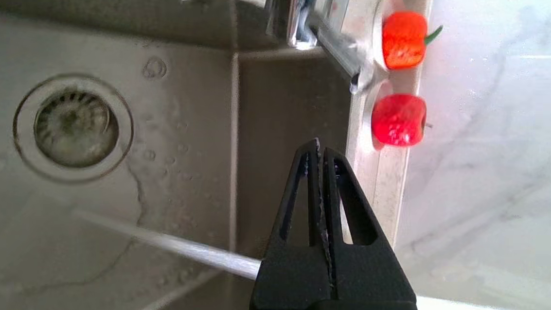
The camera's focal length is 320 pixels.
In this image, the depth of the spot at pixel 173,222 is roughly 17.5 inches.
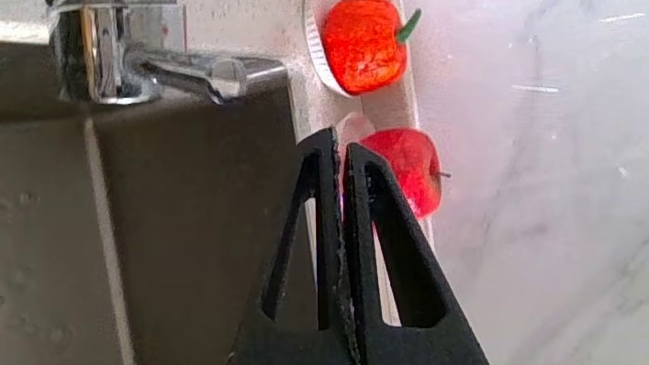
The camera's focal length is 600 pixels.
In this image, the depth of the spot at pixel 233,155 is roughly 19.6 inches.
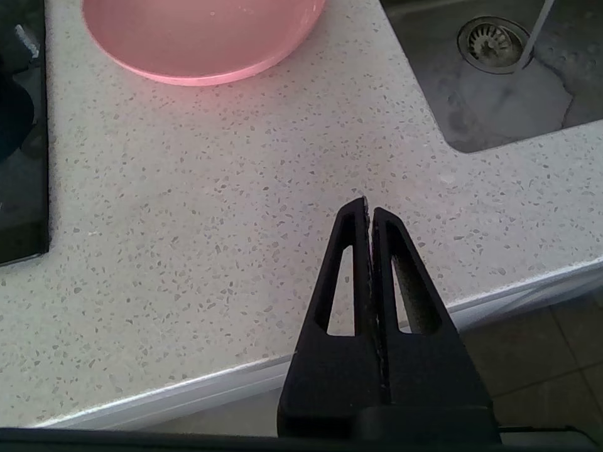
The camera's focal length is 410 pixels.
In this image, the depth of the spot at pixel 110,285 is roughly 10.7 inches.
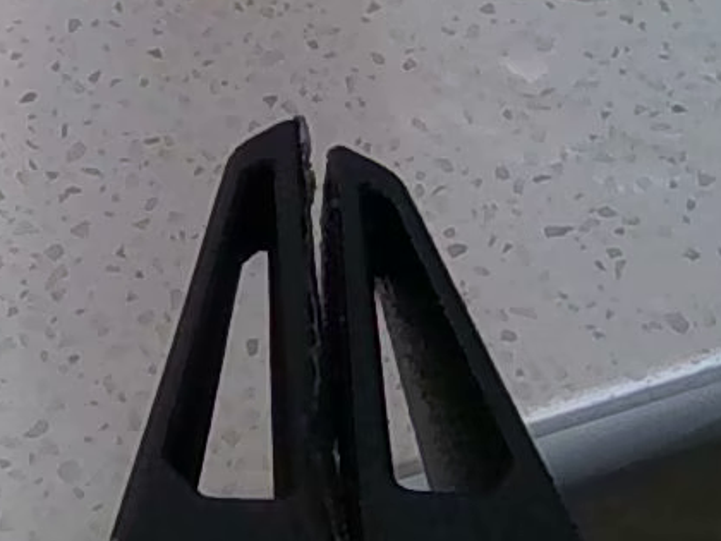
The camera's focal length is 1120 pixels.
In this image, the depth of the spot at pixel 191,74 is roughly 11.2 inches.
